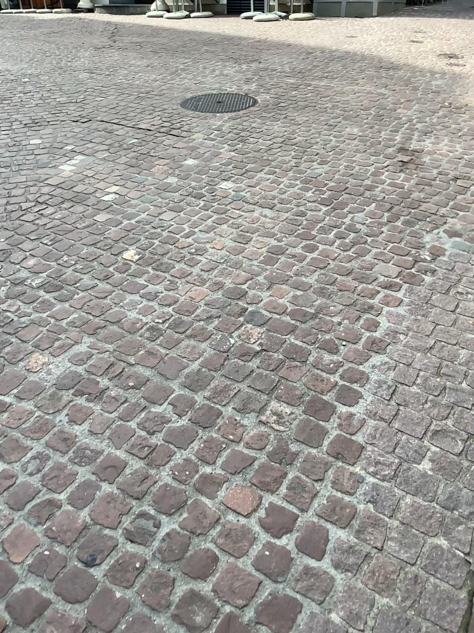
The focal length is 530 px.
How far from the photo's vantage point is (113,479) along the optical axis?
1590mm

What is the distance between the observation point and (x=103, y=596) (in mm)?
1310

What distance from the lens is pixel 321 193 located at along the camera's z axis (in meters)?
3.25

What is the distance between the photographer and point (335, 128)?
429 cm

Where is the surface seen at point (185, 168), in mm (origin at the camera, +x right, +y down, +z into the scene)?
(-355, -986, 3666)

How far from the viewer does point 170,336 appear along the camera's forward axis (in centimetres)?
215

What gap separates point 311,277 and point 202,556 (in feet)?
4.71

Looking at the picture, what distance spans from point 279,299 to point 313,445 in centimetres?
82

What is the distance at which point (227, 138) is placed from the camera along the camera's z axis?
13.7 ft

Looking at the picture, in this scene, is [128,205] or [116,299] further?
[128,205]

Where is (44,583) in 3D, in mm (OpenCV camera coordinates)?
(-489, 699, 1341)

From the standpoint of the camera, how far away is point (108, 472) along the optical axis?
1.61m

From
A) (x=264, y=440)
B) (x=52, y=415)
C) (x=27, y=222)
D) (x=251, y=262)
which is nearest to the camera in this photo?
(x=264, y=440)

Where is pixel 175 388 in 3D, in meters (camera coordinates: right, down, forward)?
(-0.22, 0.28, 1.90)

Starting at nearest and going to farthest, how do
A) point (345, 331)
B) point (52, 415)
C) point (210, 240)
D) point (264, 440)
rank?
point (264, 440), point (52, 415), point (345, 331), point (210, 240)

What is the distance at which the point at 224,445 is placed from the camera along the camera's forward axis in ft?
5.53

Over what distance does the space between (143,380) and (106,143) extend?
2.80 metres

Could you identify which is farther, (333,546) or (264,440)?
(264,440)

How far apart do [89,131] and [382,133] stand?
2.42 m

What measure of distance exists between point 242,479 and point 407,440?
0.55 m

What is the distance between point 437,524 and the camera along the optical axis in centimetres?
146

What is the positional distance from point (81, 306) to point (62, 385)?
1.66ft

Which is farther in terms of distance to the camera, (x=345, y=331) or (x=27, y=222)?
(x=27, y=222)
